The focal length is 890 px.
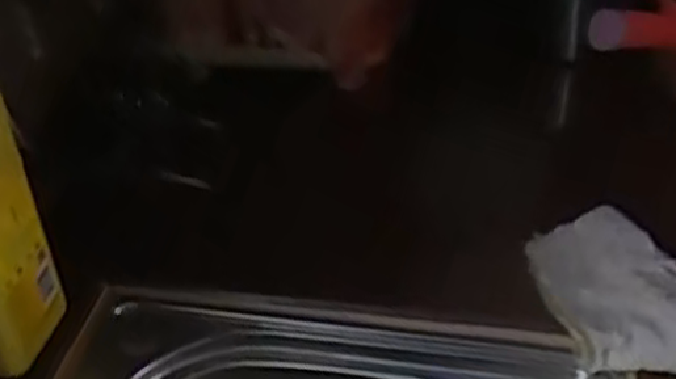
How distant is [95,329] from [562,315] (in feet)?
1.234

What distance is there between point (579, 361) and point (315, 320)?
203mm

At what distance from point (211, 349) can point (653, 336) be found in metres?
0.325

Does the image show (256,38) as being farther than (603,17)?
Yes

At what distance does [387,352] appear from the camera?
0.695 m

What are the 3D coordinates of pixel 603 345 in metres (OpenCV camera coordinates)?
(0.190, 0.112, 0.652)

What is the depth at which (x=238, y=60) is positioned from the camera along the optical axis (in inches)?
38.64

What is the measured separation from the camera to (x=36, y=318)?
0.665 meters

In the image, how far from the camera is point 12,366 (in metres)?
0.657

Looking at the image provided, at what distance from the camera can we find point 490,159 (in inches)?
42.72

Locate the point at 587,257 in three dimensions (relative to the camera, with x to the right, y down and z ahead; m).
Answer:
(0.196, 0.054, 0.715)

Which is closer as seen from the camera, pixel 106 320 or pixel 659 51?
pixel 106 320

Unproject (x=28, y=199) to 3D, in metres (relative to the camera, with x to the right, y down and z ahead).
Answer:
(-0.223, 0.008, 0.630)

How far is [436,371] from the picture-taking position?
2.251 feet

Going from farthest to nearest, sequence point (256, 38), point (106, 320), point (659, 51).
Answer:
point (256, 38)
point (659, 51)
point (106, 320)

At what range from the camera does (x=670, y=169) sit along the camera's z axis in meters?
0.992

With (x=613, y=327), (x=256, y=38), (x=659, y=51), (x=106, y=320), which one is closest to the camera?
(x=613, y=327)

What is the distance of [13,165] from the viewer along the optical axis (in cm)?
61.1

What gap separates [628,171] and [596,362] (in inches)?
15.98

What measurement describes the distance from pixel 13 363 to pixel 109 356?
89mm

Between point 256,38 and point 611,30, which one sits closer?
point 611,30

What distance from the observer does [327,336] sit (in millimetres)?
712

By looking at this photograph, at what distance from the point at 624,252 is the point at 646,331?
0.270ft
